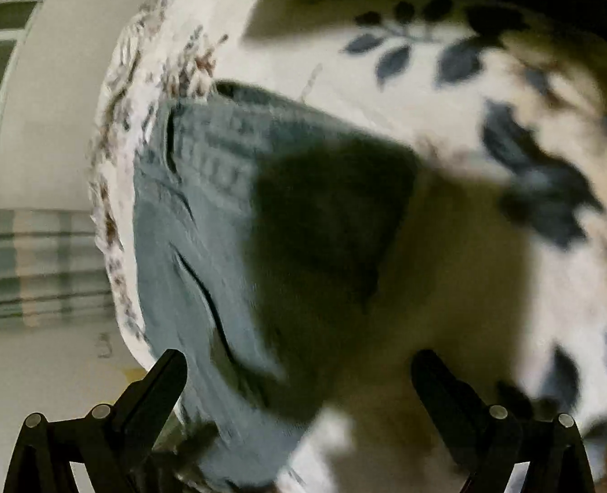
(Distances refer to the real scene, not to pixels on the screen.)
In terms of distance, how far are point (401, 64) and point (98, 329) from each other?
1723 millimetres

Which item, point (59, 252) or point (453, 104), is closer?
point (453, 104)

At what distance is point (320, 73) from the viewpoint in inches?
3.95

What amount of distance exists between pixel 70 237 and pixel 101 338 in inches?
23.97

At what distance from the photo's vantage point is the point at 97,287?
1.164m

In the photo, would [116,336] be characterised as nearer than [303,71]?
No

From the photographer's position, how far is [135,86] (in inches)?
12.62

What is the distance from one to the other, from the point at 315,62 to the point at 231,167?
6.5 centimetres

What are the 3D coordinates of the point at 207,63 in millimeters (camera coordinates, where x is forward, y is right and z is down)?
(165, -69, -137)

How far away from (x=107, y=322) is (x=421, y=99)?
170.1 centimetres

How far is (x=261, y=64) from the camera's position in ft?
0.411

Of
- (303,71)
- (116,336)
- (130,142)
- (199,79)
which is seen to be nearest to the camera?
(303,71)

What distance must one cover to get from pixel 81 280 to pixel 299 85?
1.507 m

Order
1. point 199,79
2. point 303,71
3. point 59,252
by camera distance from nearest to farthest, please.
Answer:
point 303,71, point 199,79, point 59,252

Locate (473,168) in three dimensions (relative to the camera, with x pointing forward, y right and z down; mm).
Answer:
(68, 49, -23)

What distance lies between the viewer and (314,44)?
0.101 meters

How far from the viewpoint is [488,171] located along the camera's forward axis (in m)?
0.065

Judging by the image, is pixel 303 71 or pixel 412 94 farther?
pixel 303 71

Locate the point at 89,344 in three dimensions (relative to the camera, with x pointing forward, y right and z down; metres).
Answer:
(1.133, -1.182, 0.507)

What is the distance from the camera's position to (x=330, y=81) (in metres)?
0.098

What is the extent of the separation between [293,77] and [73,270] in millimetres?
1474

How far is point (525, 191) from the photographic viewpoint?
0.189 feet

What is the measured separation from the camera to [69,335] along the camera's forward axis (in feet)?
3.548
